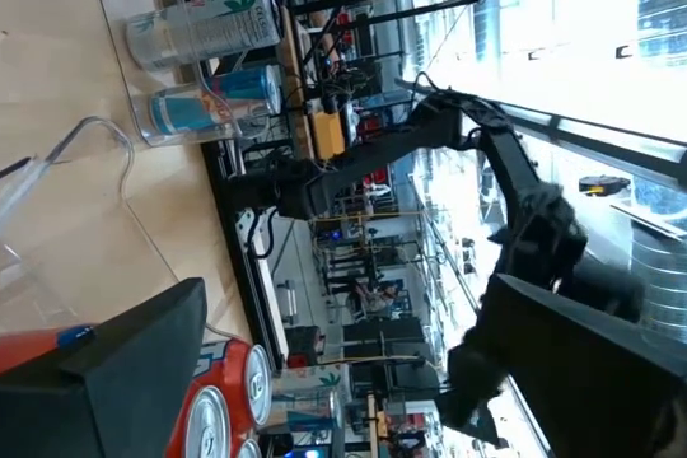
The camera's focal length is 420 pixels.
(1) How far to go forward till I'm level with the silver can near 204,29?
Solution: Roughly 0.308 m ahead of the tips.
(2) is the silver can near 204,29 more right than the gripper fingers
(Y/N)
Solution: N
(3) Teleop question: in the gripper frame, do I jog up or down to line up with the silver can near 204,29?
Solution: It's up.
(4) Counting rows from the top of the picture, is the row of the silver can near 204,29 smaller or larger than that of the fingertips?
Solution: The row number is smaller for the silver can near 204,29.
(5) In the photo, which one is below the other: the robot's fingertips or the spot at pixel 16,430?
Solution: The spot at pixel 16,430 appears below the robot's fingertips in the photo.
